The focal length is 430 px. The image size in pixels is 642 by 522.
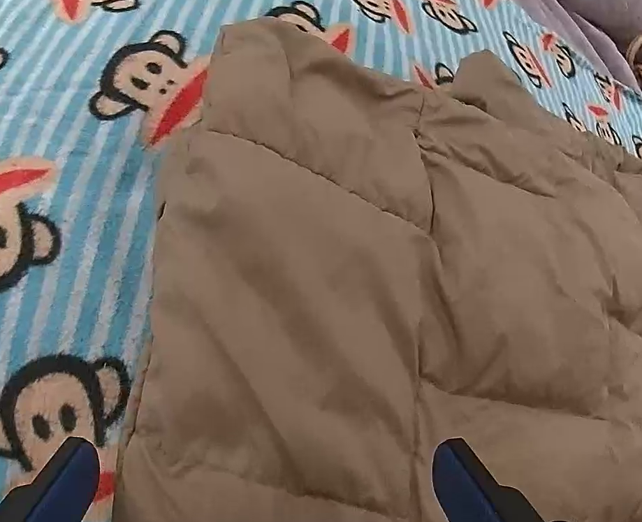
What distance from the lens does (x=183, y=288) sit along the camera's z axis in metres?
0.128

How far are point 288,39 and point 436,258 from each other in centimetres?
12.1

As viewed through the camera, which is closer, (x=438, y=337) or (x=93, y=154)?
(x=438, y=337)

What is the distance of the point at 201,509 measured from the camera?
0.353ft

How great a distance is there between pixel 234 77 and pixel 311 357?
0.116 m

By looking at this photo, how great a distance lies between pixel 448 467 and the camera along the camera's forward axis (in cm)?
9.5

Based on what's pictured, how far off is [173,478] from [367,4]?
0.371 metres

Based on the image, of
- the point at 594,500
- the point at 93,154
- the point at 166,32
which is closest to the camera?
the point at 594,500

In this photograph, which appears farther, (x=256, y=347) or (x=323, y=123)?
(x=323, y=123)

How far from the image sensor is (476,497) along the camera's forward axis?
79 mm

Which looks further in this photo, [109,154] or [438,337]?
[109,154]

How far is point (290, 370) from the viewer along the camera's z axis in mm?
131

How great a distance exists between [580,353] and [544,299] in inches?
1.31

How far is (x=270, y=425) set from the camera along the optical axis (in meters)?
0.122

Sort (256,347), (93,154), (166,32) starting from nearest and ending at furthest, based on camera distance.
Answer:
1. (256,347)
2. (93,154)
3. (166,32)

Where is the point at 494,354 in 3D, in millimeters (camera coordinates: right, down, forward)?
(72, 36, 162)

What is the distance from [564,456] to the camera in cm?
15.4

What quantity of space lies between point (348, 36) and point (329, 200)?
0.205 m

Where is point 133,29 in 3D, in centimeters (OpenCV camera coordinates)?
(-11.1, -15.1, 22.6)

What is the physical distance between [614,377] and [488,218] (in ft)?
0.350

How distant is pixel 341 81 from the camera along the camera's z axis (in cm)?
19.5

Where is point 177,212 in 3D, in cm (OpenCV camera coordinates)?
(-4.7, -1.7, 13.7)

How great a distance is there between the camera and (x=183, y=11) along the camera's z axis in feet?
0.804
